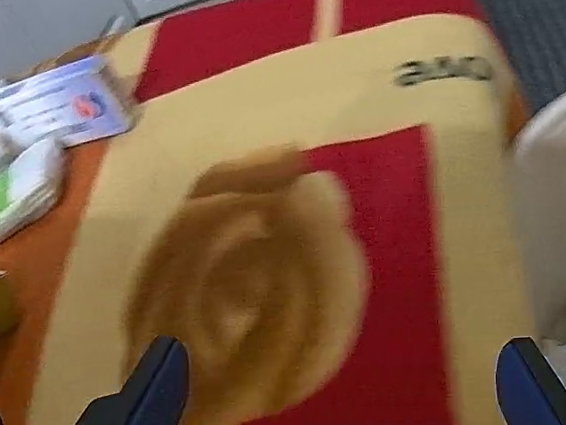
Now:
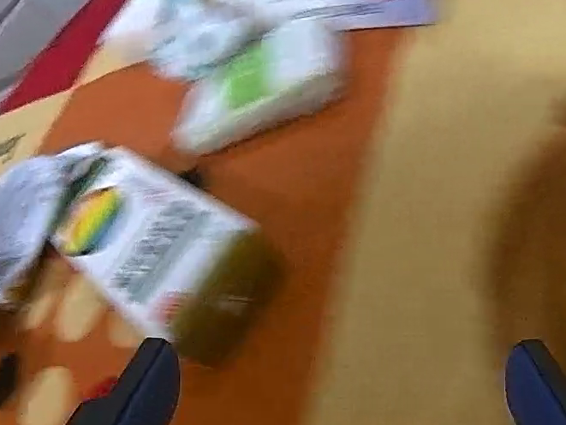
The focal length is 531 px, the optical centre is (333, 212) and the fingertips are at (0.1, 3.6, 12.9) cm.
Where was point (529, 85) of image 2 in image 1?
[183, 168]
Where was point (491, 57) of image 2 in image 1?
[162, 151]
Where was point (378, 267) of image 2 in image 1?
[67, 326]
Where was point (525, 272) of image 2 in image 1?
[151, 318]
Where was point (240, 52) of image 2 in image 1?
out of view
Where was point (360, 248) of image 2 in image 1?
[58, 313]
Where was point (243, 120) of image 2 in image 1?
out of view
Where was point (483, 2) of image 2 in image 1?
[167, 105]
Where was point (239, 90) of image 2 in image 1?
out of view
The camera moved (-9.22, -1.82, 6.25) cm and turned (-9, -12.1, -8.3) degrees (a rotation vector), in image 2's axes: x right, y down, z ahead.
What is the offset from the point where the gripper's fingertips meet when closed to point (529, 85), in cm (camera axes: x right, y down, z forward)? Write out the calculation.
Match in image 1: (183, 168)
Lens distortion: too large to triangulate
Depth: about 19.5 cm
Right of the camera: about 7.7 cm
Down from the camera: about -5.0 cm
Offset = (right, down, depth) - fingertips = (7.7, -5.0, 19.5) - (0.1, 3.6, 12.9) = (7.6, -8.6, 6.6) cm
Between the fingers? no
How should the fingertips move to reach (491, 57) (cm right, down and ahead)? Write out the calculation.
Match in image 1: (162, 151)
Lens distortion: too large to triangulate
Depth: about 21.0 cm
Right of the camera: about 6.7 cm
Down from the camera: about -6.5 cm
Offset = (right, down, depth) - fingertips = (6.7, -6.5, 21.0) - (0.1, 3.6, 12.9) = (6.6, -10.1, 8.1) cm
Between the fingers? no
